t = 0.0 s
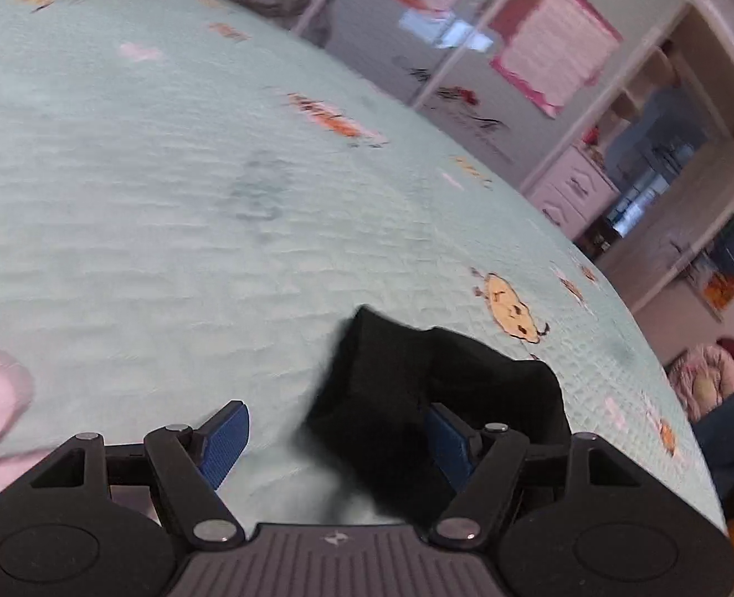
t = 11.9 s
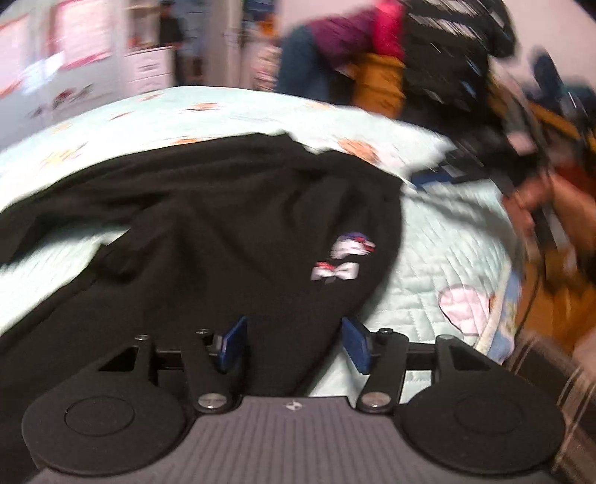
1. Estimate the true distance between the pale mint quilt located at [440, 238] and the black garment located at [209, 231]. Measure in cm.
Between the pale mint quilt located at [440, 238] and the black garment located at [209, 231], the distance is 23.0 cm.
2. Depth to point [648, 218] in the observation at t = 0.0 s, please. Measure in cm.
From where the picture was taken, point [648, 218] in the observation at t = 0.0 s is about 249.7 cm away.
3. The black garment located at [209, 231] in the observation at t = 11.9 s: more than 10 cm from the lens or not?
Yes.
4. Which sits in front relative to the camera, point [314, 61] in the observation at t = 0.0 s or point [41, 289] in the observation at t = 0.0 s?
Between point [41, 289] in the observation at t = 0.0 s and point [314, 61] in the observation at t = 0.0 s, the nearer to the camera turns out to be point [41, 289] in the observation at t = 0.0 s.
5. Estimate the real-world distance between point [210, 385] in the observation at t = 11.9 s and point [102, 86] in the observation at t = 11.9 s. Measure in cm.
A string stretched from point [210, 385] in the observation at t = 11.9 s to point [102, 86] in the observation at t = 11.9 s would measure 244.1 cm.
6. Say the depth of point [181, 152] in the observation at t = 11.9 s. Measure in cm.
The camera depth at point [181, 152] in the observation at t = 11.9 s is 34.3 cm.
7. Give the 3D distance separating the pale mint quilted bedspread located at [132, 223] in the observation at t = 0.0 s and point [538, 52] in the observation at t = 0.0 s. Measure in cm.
The straight-line distance between the pale mint quilted bedspread located at [132, 223] in the observation at t = 0.0 s and point [538, 52] in the observation at t = 0.0 s is 204.9 cm.
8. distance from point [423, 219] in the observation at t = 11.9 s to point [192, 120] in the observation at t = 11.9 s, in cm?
Point [423, 219] in the observation at t = 11.9 s and point [192, 120] in the observation at t = 11.9 s sit about 60.3 cm from each other.
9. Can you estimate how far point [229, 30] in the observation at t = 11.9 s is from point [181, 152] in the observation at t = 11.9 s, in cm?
The distance from point [181, 152] in the observation at t = 11.9 s to point [229, 30] in the observation at t = 11.9 s is 249.6 cm.
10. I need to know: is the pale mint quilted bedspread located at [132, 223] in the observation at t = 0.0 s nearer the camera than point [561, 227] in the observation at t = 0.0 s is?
Yes.
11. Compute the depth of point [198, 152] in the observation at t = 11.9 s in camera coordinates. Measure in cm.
Relative to the camera, point [198, 152] in the observation at t = 11.9 s sits at a depth of 34.9 cm.
